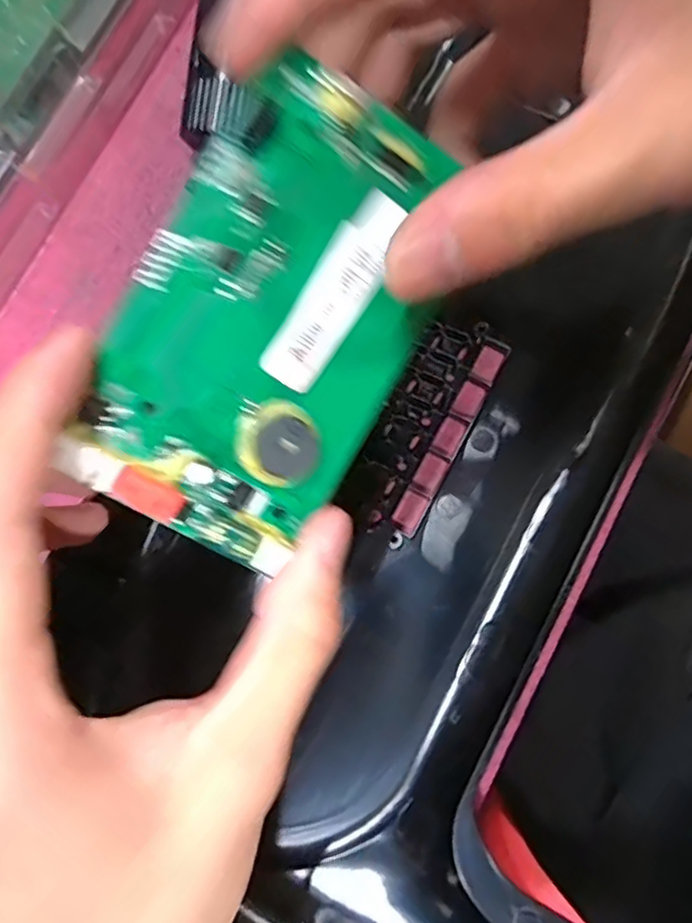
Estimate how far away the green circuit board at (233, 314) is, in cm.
14.7
